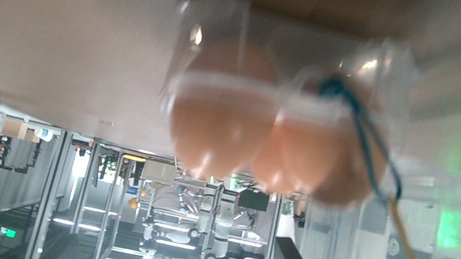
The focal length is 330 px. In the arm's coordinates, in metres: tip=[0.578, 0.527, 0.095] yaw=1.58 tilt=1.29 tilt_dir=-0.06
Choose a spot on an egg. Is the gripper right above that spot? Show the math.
Egg: at (220, 126)
Going straight down, the gripper lands at: (221, 61)
Gap right in the picture ≈ 0.006 m
Gap up in the picture ≈ 0.034 m (measured parallel to the ground, though from here the point appears below the landing spot)
Picture right, in the arm's axes = (cos(yaw), sin(yaw)) = (cos(1.58), sin(1.58)) = (-0.009, 1.000)
Picture up, in the arm's axes = (-sin(yaw), cos(yaw)) = (-1.000, -0.009)
Move = gap right × picture right + gap up × picture up = 0.006 × (-0.009, 1.000) + 0.034 × (-1.000, -0.009) = (-0.034, 0.006) m
Target = tip + move = (0.578, 0.527) + (-0.034, 0.006) = (0.544, 0.533) m
Distance to move = √((-0.034)² + 0.006²) = 0.035 m
Lined up (within 0.02 m)? 0.035 ≥ 0.02, so no
